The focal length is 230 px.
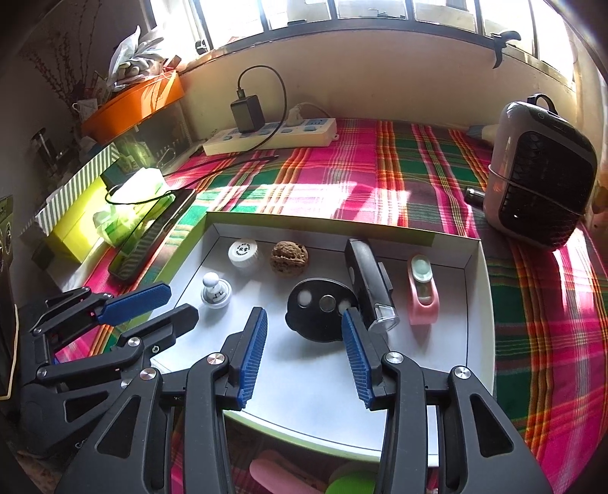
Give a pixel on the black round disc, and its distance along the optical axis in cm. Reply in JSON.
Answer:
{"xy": [321, 314], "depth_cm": 14.5}

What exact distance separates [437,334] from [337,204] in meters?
0.160

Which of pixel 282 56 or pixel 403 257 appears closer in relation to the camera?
pixel 403 257

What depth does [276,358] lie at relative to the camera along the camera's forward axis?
0.485 feet

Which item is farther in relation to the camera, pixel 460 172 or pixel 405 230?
pixel 460 172

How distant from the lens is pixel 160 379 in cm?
6.3

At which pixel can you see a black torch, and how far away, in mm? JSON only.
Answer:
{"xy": [367, 281], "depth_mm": 142}

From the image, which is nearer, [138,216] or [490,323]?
[490,323]

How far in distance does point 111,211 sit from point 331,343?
354 millimetres

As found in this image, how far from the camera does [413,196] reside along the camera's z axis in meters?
0.230

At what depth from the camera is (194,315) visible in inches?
5.24

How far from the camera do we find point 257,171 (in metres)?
0.324

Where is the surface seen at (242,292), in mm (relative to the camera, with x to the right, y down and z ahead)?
(-50, 31, 189)

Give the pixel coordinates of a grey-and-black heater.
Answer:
(540, 171)

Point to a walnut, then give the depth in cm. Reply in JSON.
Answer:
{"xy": [290, 257], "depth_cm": 17.1}

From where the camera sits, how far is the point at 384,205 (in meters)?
0.228

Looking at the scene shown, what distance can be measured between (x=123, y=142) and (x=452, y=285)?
59.8cm

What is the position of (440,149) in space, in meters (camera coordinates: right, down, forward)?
(0.217, -0.165, 0.295)

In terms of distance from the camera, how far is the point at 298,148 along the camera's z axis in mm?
354

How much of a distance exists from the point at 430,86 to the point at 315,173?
0.305 meters

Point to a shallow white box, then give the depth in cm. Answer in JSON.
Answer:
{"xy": [471, 304], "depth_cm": 13.4}

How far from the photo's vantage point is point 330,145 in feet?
1.125

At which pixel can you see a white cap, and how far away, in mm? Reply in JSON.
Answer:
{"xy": [244, 252], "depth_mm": 191}
